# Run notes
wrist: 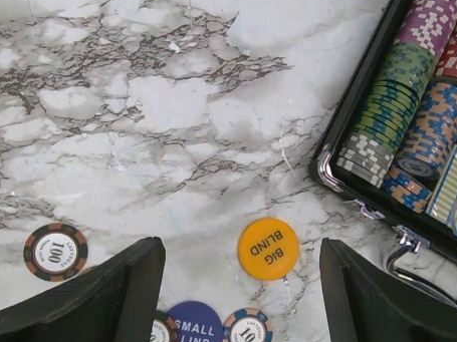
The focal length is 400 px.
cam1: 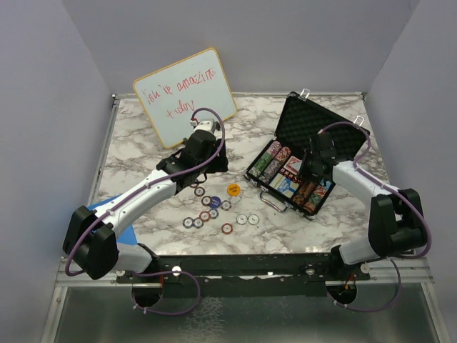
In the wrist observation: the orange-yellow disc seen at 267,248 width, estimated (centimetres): 5.0
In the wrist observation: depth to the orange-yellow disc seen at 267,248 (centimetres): 30.6
